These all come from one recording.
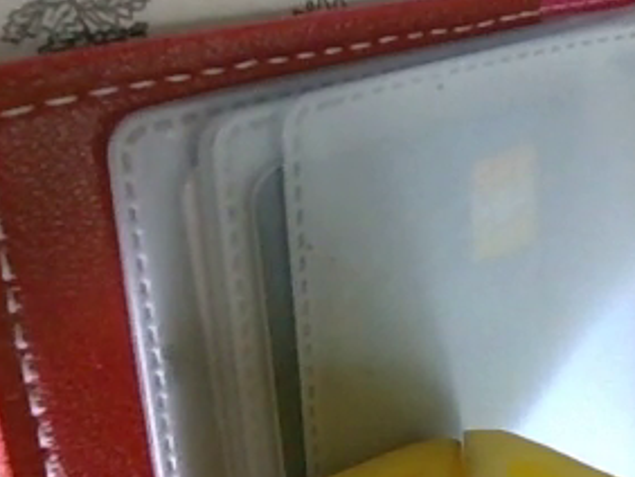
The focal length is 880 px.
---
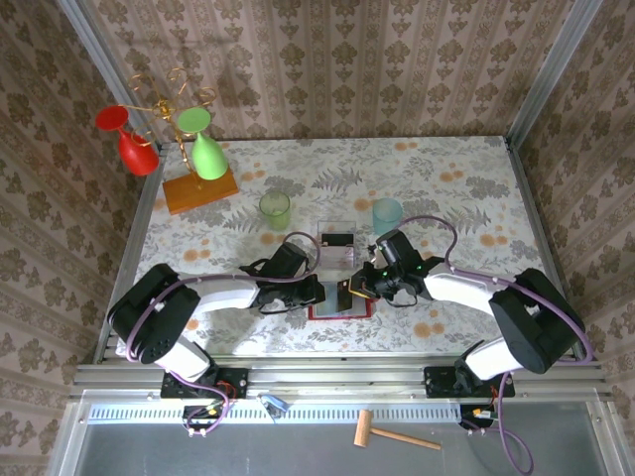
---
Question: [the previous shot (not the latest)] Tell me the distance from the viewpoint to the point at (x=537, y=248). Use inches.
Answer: The point at (x=537, y=248) sits about 3.7 in away.

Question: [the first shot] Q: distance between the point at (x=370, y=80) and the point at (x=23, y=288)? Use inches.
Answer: About 1.3 in.

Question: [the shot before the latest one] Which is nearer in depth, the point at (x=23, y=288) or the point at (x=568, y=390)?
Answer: It's the point at (x=23, y=288).

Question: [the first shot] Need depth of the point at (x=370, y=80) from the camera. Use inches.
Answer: Its depth is about 3.0 in.

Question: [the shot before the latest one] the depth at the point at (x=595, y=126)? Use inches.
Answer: Depth: 3.6 in.

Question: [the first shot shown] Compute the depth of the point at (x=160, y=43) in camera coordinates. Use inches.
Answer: I'd say 2.8 in.

